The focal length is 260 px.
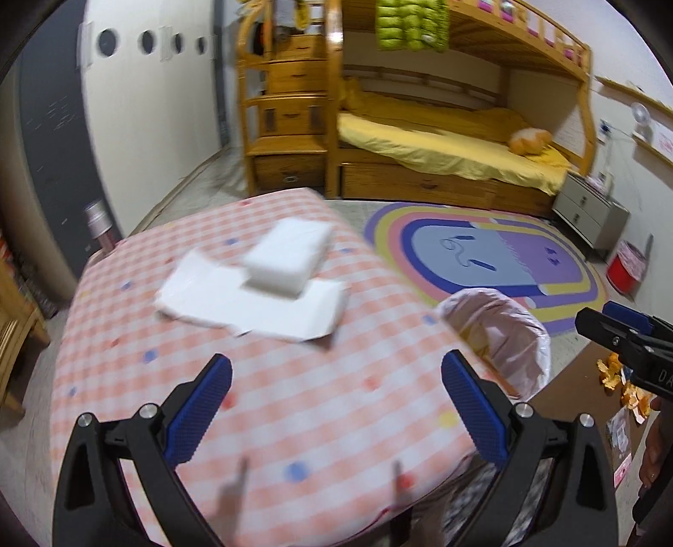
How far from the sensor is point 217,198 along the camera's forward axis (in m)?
1.425

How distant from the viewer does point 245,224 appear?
0.370 meters

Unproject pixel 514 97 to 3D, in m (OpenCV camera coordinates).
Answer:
(1.889, -1.913, 1.819)

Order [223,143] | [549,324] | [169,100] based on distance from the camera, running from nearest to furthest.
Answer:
1. [549,324]
2. [169,100]
3. [223,143]

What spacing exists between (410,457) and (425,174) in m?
1.363

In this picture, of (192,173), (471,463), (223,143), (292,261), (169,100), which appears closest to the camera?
(471,463)

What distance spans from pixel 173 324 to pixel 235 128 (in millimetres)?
2685

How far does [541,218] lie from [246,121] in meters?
1.953

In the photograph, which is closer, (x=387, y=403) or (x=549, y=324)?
(x=387, y=403)

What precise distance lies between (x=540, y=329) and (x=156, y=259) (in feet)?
2.242

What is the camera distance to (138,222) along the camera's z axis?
3.656ft

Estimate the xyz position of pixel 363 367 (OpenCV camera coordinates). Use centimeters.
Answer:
(2.2, 7.6, 20.2)

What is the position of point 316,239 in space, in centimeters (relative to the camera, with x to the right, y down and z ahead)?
(-2.2, -3.7, 28.5)

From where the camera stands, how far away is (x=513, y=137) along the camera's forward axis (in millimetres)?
1540

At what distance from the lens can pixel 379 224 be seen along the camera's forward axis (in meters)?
1.188

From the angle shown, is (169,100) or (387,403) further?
(169,100)

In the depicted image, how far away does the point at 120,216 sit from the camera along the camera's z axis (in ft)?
3.111

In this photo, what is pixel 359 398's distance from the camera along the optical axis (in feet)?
0.594

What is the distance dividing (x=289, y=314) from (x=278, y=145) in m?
1.300

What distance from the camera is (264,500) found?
0.118m

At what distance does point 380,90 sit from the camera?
2071 mm

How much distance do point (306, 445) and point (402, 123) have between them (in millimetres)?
1918
